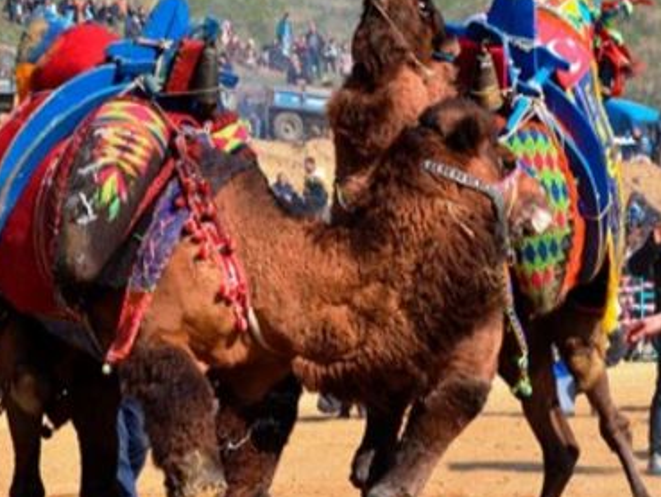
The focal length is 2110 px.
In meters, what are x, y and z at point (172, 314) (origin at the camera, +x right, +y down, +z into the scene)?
(-0.63, 0.27, 8.45)

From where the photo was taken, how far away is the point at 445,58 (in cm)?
928

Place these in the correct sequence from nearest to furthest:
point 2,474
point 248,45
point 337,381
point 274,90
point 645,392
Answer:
point 337,381 → point 2,474 → point 645,392 → point 274,90 → point 248,45

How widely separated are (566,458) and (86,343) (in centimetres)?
290

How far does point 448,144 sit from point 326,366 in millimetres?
1000

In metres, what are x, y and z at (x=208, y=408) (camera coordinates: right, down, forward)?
(-0.48, 0.62, 8.22)

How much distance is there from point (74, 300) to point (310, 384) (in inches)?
46.3

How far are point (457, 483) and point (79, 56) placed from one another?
202 inches

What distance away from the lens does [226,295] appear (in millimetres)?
8399

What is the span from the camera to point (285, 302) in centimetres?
836

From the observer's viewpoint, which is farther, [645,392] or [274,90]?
[274,90]

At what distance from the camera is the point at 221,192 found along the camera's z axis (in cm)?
871

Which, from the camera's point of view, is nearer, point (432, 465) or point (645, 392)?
point (432, 465)

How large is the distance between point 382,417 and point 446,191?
71.6 inches

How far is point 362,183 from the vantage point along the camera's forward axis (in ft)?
27.6

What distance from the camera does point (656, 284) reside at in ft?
52.6

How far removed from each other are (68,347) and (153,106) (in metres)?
1.44

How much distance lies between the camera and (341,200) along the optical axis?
8543 millimetres

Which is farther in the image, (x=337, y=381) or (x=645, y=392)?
(x=645, y=392)

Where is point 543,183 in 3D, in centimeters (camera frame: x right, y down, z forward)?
(96, -29, 954)

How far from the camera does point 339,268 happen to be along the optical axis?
27.3ft

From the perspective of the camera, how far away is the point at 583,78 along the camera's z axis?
35.2 feet

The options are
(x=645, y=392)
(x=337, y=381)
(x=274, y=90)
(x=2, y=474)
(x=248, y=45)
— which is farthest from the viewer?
(x=248, y=45)
